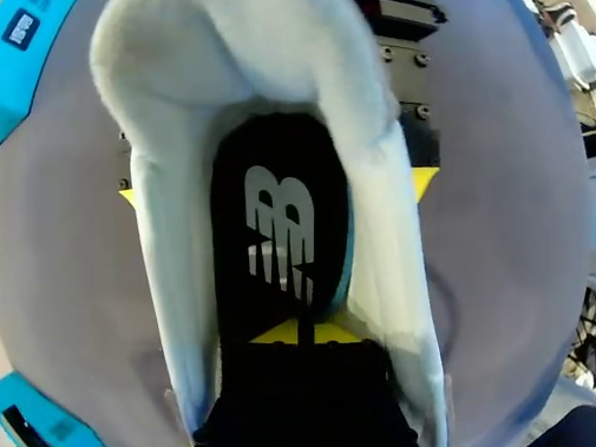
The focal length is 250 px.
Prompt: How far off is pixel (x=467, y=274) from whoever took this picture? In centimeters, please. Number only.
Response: 13.5

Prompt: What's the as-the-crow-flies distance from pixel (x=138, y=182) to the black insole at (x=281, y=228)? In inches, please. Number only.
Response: 2.4

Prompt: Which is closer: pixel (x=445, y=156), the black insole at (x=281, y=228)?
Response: black insole at (x=281, y=228)

